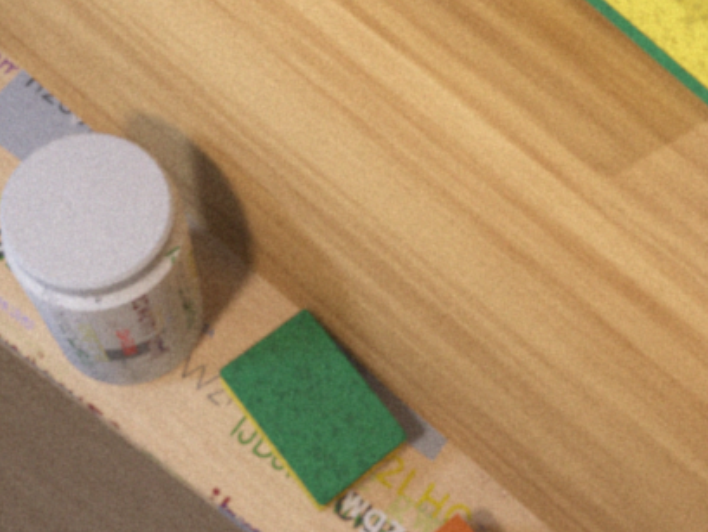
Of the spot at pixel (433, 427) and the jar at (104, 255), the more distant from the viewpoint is the spot at pixel (433, 427).
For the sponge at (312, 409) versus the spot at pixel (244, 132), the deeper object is the sponge at (312, 409).
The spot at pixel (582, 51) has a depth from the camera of 34.0 centimeters.
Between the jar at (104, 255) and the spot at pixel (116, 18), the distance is 10.2 centimeters.
